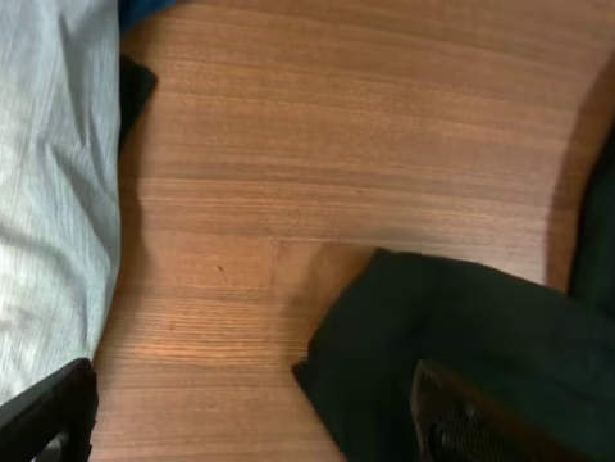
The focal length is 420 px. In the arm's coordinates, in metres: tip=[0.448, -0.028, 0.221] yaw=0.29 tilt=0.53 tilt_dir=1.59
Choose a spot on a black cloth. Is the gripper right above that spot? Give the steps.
Black cloth: pixel (560, 353)
Where the gripper would land: (210, 289)
Gap right in the image ≈ 0.286 m
Gap up in the image ≈ -0.052 m
Image right, in the arm's axes = (cos(yaw), sin(yaw)) = (cos(0.29), sin(0.29)) = (0.958, 0.286)
Image up, in the arm's axes = (-sin(yaw), cos(yaw)) = (-0.286, 0.958)
Move = gap right * image right + gap up * image up = 0.286 * (0.958, 0.286) + (-0.052) * (-0.286, 0.958) = (0.289, 0.032) m
Goal = tip + move = (0.448, -0.028) + (0.289, 0.032) = (0.737, 0.004) m
Length of the move = sqrt(0.289^2 + 0.032^2) = 0.291 m
Lined up (within 0.02 m)? 0.291 >= 0.02, so no
